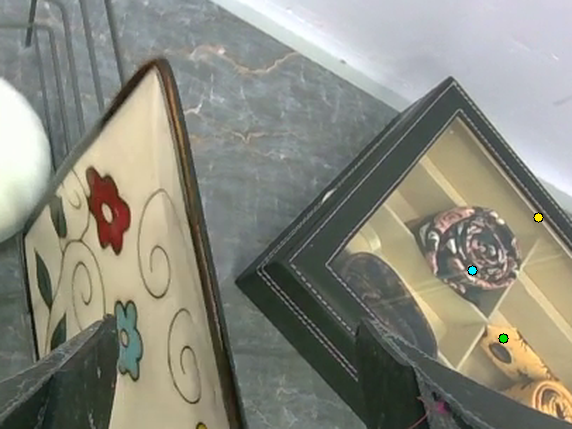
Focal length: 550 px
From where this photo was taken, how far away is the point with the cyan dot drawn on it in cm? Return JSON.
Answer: {"value_cm": 44.6}
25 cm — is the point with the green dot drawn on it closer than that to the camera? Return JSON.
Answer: {"value": false}
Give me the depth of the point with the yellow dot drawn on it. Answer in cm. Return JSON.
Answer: {"value_cm": 49.0}
